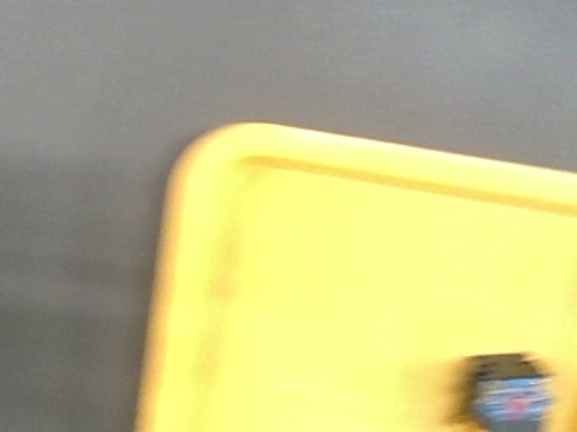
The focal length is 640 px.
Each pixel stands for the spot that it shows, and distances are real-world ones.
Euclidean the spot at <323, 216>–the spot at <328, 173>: 22 mm
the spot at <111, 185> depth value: 323 mm
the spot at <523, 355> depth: 361 mm
